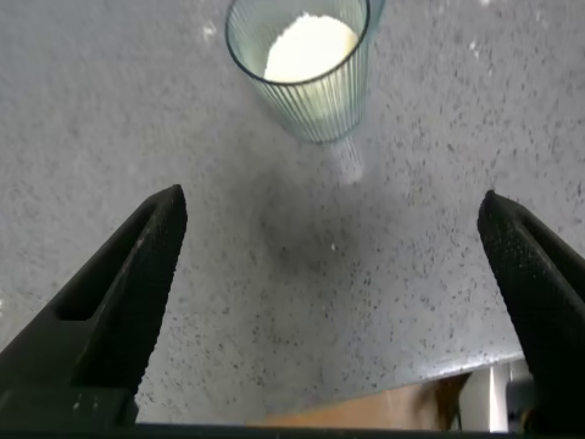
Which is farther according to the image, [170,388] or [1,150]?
[1,150]

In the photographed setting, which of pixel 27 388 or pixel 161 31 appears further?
pixel 161 31

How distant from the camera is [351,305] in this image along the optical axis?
0.949ft

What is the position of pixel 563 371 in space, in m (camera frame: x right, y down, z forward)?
(0.058, 0.032, 0.082)

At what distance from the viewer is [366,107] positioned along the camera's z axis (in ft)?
1.029

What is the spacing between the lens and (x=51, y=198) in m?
0.364

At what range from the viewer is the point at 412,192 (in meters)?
0.294

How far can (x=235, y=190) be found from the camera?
325 mm

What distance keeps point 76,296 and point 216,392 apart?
246 mm

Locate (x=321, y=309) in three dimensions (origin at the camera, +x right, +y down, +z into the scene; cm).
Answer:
(2.2, 6.7, 29.4)

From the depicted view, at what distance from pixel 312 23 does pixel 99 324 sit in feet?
0.828

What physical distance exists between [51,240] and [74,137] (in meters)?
0.099

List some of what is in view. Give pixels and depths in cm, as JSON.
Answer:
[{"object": "cup", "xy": [304, 67], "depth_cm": 26.6}]

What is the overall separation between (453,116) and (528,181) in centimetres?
7.1

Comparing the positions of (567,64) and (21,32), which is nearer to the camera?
(567,64)

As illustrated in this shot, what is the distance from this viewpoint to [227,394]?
298 millimetres

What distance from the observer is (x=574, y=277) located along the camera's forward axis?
0.289ft

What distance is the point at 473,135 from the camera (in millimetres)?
291
